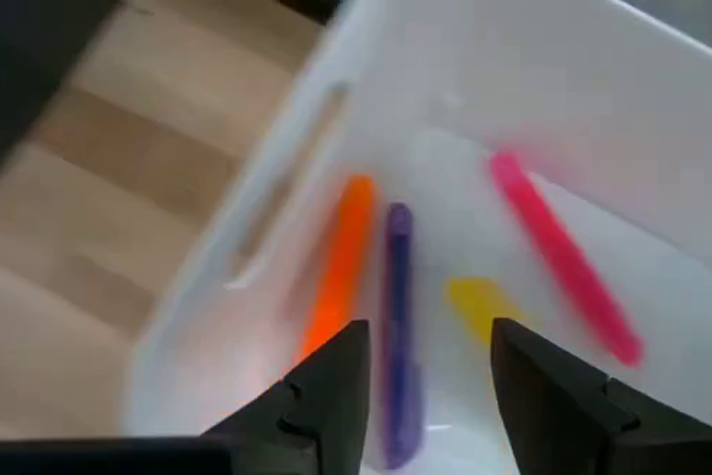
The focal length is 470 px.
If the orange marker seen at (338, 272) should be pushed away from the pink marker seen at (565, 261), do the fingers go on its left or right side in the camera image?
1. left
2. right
2

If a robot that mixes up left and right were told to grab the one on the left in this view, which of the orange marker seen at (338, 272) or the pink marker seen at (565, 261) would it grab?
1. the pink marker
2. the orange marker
1

